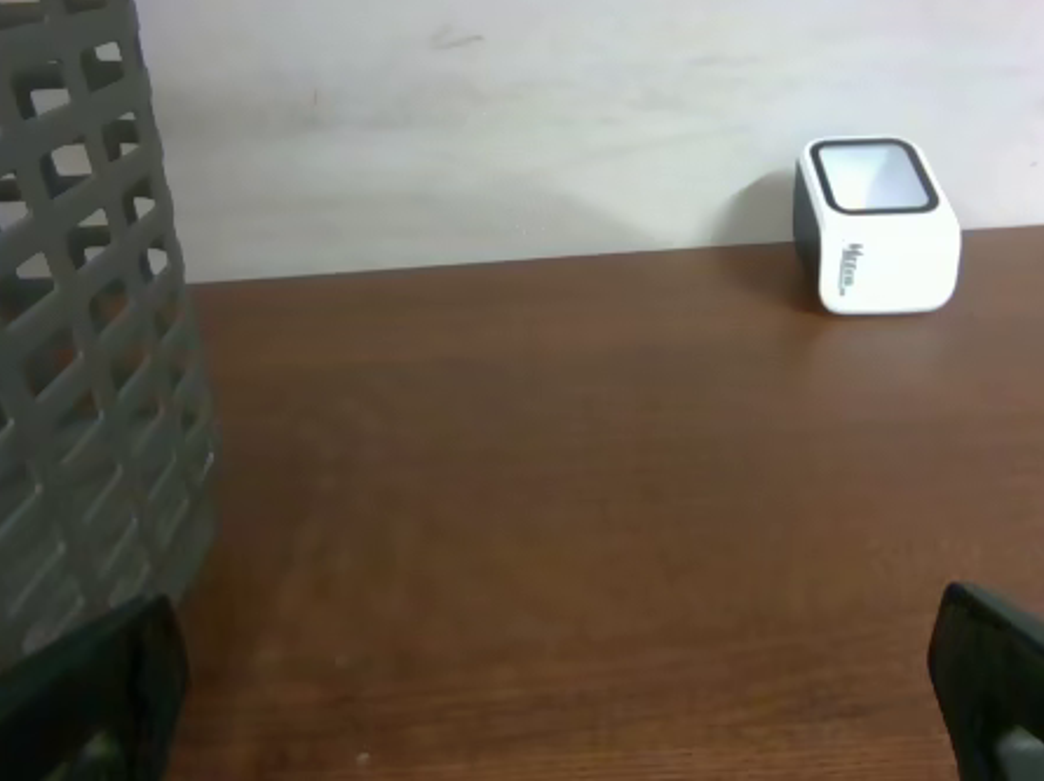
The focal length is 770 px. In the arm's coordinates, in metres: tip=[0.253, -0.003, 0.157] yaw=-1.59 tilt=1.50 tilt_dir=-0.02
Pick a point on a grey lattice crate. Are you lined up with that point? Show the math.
Grey lattice crate: at (15, 442)
Going straight down, the gripper lands: below the picture
Offset right in the picture ≈ -0.160 m
Offset up in the picture ≈ 0.112 m
Picture right, in the arm's axes = (cos(yaw), sin(yaw)) = (cos(-1.59), sin(-1.59)) = (-0.019, -1.000)
Picture up, in the arm's axes = (-sin(yaw), cos(yaw)) = (1.000, -0.019)
Move = offset right × picture right + offset up × picture up = -0.160 × (-0.019, -1.000) + 0.112 × (1.000, -0.019) = (0.115, 0.158) m
Goal = tip + move = (0.253, -0.003) + (0.115, 0.158) = (0.368, 0.155) m
Length of the move = √(0.115² + 0.158²) = 0.195 m
Lined up (within 0.02 m)? 0.195 ≥ 0.02, so no
